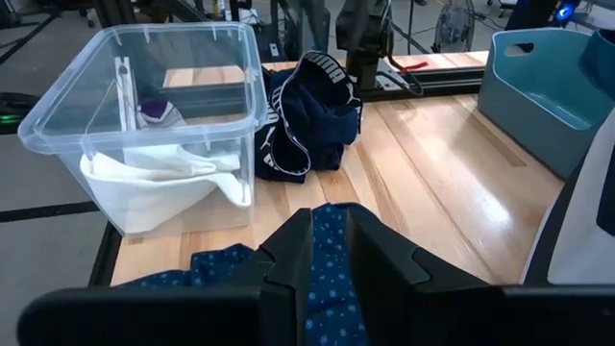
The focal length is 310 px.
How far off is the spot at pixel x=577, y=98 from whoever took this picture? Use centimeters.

about 52.2 centimeters

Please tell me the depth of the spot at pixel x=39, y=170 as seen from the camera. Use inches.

about 61.2 inches

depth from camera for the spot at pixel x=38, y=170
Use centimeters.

about 155.5 centimeters

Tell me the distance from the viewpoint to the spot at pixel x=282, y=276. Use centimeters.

about 6.1 centimeters

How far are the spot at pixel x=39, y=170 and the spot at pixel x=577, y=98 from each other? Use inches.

about 81.6 inches

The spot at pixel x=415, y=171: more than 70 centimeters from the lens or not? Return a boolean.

false

